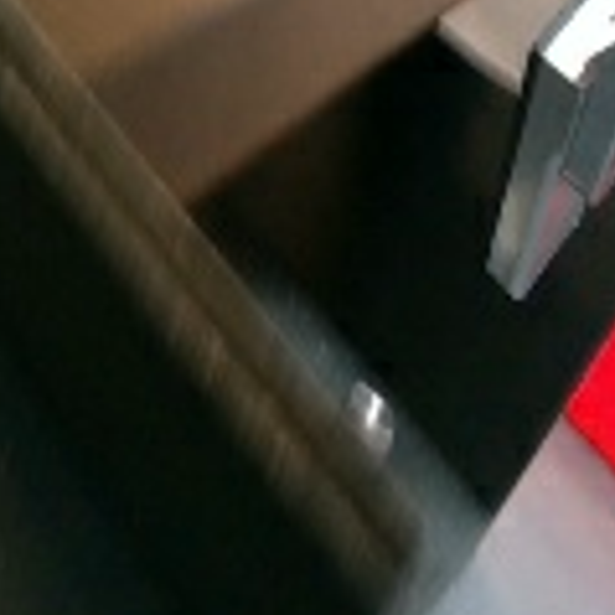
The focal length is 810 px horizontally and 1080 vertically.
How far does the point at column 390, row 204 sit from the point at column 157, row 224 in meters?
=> approx. 0.094 m
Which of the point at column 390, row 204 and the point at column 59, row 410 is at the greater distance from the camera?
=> the point at column 390, row 204
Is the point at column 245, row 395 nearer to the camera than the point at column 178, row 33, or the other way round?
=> the point at column 245, row 395
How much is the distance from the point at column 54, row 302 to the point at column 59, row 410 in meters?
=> approx. 0.019 m
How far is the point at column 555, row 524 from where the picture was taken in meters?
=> approx. 0.198 m
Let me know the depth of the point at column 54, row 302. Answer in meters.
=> approx. 0.088 m
